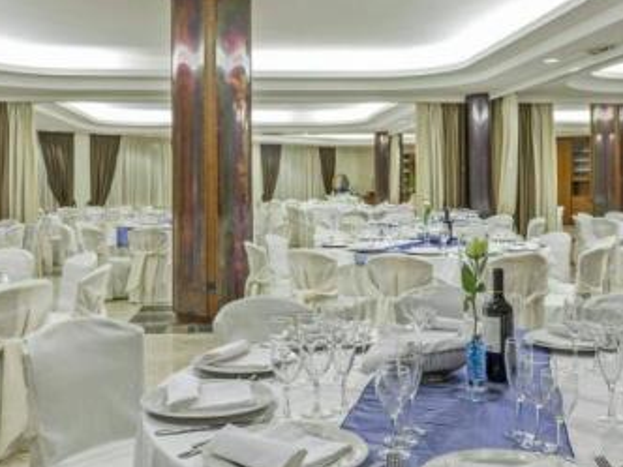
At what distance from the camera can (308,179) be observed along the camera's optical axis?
2477 centimetres

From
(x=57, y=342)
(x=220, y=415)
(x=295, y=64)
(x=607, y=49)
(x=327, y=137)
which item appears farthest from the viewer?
(x=327, y=137)

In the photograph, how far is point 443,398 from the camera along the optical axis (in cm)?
200

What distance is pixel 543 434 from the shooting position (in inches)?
65.8

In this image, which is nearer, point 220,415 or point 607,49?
point 220,415

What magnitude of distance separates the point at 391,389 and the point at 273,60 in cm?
1008

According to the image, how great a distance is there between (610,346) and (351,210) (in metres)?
12.3

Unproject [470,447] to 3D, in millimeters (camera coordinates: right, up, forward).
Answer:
(335, -451, 1625)

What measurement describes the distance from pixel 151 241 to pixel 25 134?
583cm

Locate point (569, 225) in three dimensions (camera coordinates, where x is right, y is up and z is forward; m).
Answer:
(6.89, 0.19, 20.62)

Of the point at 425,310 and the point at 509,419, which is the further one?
the point at 425,310

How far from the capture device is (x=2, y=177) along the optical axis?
1400cm

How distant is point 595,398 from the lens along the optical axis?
2.01 metres

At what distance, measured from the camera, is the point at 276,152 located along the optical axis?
2417cm

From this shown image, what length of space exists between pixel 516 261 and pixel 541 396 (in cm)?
364

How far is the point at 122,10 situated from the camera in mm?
8173

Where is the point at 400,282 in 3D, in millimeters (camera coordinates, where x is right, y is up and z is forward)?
(625, -342, 5408)

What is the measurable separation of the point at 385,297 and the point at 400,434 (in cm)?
387

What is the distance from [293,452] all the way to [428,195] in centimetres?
1344

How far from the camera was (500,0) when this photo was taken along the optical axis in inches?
327

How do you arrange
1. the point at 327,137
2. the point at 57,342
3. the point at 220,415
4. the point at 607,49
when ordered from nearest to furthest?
the point at 220,415, the point at 57,342, the point at 607,49, the point at 327,137

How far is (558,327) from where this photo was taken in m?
2.65
